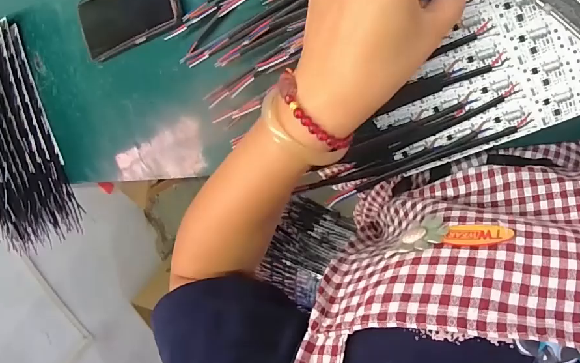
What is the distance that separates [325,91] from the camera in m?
0.210

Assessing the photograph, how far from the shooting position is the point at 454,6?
0.665 feet

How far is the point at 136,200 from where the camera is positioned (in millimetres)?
926

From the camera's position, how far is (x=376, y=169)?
32.3 cm

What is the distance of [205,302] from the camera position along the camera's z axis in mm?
277

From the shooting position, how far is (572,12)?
16.0 cm

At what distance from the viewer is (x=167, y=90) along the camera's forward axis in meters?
0.392

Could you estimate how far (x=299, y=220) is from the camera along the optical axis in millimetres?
1280

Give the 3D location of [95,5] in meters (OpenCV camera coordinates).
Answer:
(-0.773, -0.619, 1.281)

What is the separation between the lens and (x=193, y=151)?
42.2cm
